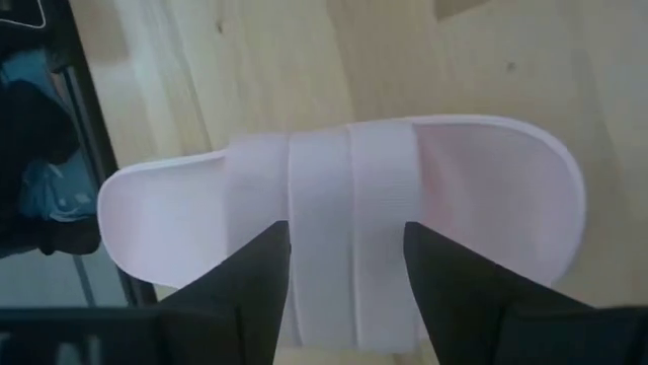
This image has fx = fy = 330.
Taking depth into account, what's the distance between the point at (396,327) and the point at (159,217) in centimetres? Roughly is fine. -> 16
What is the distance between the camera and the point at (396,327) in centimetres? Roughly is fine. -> 12
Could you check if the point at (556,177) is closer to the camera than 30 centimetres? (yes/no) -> yes
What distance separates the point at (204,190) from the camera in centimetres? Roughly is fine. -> 19
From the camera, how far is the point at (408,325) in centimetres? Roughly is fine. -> 12
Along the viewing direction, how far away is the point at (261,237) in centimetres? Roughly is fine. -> 9
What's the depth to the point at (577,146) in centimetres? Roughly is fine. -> 13
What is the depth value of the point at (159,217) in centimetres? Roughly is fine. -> 20
